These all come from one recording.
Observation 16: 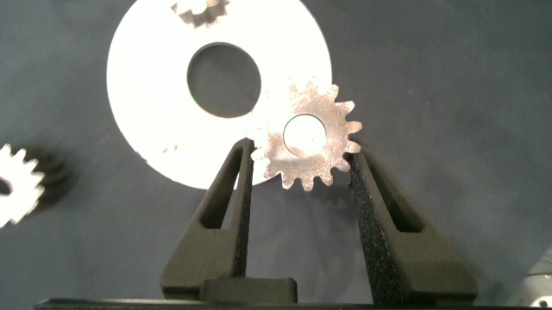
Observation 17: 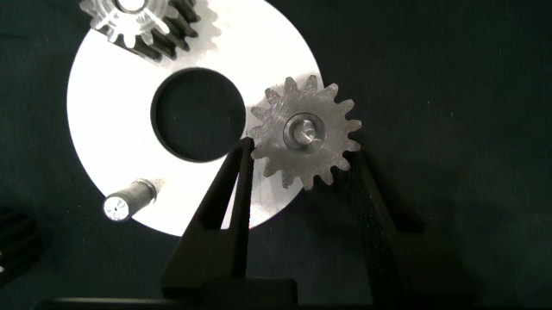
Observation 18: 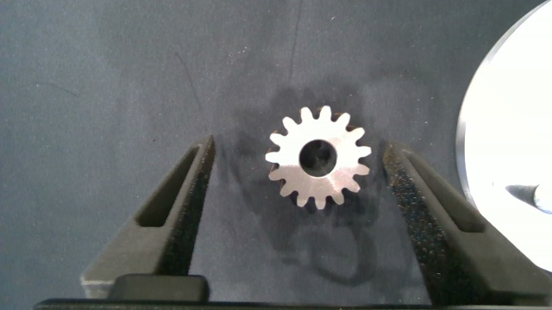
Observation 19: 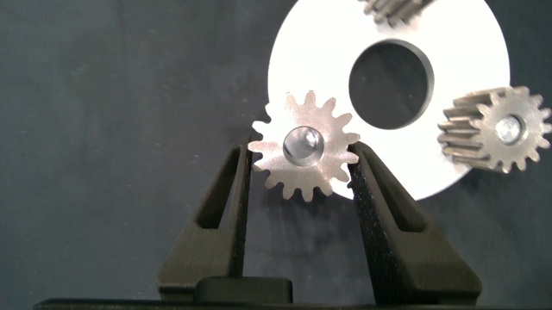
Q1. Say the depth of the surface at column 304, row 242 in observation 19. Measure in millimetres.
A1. 171

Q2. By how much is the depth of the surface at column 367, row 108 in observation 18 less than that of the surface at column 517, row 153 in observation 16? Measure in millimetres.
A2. 83

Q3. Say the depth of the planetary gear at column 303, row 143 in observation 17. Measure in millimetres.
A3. 108

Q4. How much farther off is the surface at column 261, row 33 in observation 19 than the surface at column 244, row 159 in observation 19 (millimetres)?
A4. 54

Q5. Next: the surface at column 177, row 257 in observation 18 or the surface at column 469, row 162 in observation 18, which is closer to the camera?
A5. surface at column 177, row 257 in observation 18

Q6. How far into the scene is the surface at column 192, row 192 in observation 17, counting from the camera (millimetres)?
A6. 153

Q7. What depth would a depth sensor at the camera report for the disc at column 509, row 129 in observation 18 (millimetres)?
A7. 124

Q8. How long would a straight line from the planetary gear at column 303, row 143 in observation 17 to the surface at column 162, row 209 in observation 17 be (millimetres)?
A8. 93

